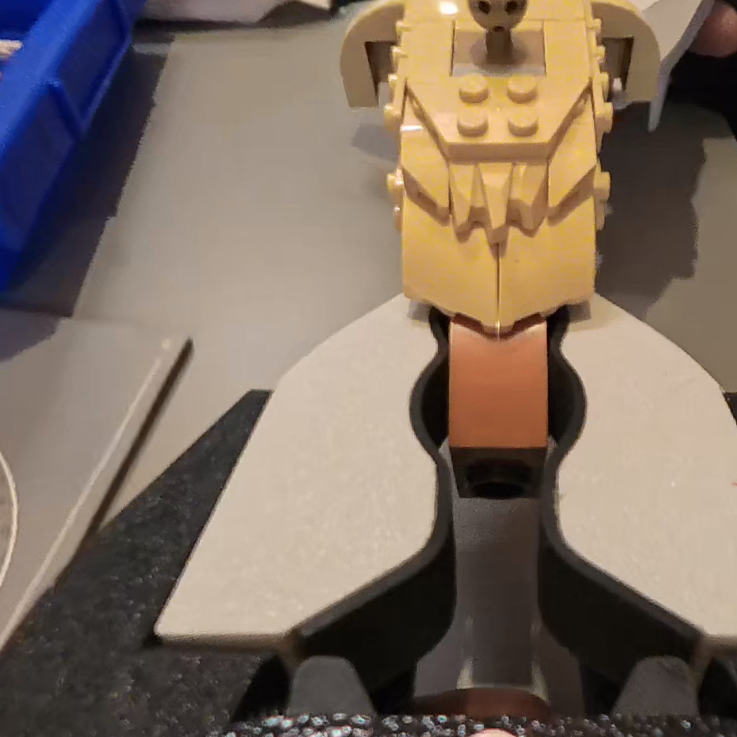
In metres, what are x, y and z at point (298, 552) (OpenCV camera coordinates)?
(-0.006, 0.020, 0.074)

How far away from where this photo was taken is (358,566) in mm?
71

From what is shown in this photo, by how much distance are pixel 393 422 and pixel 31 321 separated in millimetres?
186

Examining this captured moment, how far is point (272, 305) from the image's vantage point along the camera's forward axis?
9.56 inches

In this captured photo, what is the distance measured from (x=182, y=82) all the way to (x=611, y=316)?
11.48 inches

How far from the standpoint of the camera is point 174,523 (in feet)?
0.27

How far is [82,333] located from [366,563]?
0.620ft

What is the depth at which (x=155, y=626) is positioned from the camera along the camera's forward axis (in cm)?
7.0

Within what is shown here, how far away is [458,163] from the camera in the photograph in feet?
0.32

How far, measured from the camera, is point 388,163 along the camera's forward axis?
29.2cm

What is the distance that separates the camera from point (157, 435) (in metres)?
0.21

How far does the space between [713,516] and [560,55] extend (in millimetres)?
77

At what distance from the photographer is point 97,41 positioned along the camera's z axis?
27.5cm

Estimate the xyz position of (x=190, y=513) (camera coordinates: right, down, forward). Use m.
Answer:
(-0.019, 0.017, 0.082)

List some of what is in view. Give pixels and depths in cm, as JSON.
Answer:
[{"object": "brown brick", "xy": [495, 387], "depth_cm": 10.3}, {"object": "small model", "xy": [499, 144], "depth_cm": 9.4}, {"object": "grey worktop", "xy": [251, 202], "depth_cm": 27.7}]
